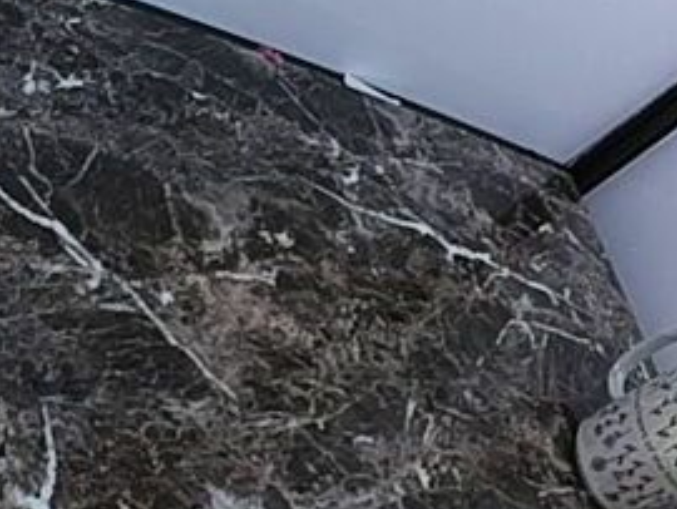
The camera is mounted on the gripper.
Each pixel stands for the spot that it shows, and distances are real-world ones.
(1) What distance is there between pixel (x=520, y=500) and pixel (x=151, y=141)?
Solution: roughly 32.5 cm
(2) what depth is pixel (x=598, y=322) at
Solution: roughly 75.6 cm
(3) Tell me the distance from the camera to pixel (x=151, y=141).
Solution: roughly 49.2 cm
